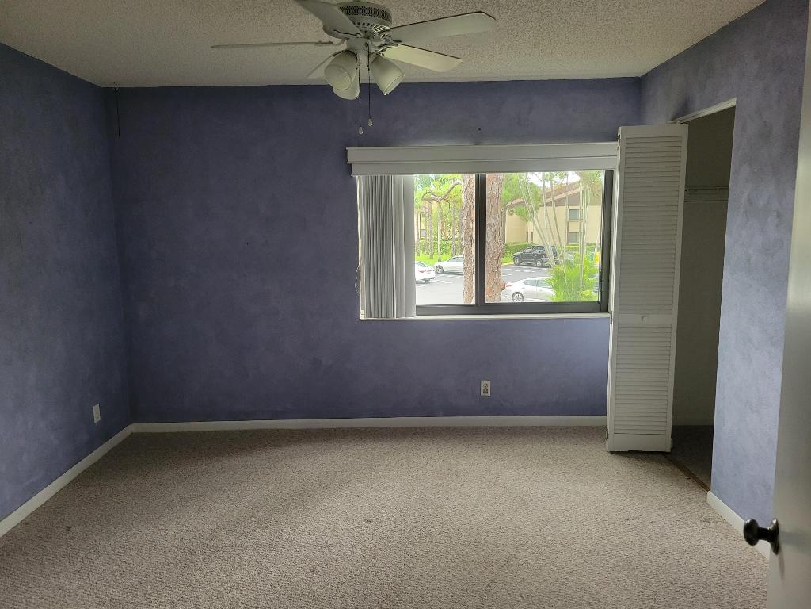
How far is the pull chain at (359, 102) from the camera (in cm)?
226.5
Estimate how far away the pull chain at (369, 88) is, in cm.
225.9
